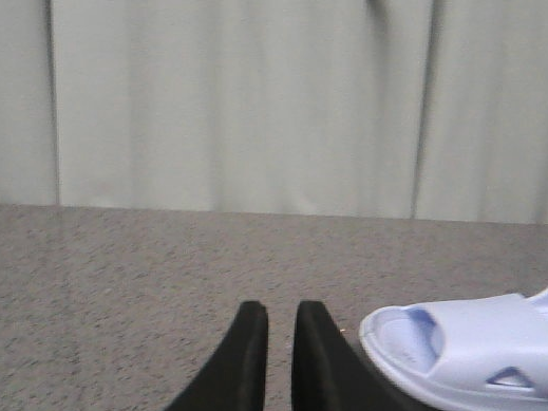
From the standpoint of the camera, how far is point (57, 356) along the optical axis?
371 mm

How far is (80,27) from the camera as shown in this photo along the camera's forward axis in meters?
0.539

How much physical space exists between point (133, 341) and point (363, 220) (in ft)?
1.154

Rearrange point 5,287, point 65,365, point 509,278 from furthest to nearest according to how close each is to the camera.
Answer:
point 509,278
point 5,287
point 65,365

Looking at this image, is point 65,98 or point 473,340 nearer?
point 473,340

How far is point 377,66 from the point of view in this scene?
599mm

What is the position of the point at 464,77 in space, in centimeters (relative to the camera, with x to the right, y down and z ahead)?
(22.4, -15.1, 60.8)

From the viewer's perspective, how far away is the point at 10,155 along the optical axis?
580mm

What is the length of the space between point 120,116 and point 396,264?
340 mm

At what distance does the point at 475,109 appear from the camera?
627 millimetres

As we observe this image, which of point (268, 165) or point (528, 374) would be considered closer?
point (528, 374)

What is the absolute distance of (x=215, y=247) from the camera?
54.9 centimetres

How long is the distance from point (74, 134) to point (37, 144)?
0.135 ft

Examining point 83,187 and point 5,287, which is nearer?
point 5,287

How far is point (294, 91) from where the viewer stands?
60.0 centimetres

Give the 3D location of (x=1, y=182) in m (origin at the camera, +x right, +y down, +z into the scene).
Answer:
(-0.304, -0.026, 0.591)

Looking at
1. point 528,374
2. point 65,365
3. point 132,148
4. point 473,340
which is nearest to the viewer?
point 528,374

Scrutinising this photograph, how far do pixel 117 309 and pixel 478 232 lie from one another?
1.453 feet

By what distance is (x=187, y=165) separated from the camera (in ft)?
2.015

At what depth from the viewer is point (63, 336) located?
1.284 ft

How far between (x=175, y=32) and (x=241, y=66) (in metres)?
0.079

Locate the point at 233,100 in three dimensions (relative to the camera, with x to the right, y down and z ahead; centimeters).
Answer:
(-4.6, -12.0, 59.7)

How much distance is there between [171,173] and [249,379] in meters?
0.550
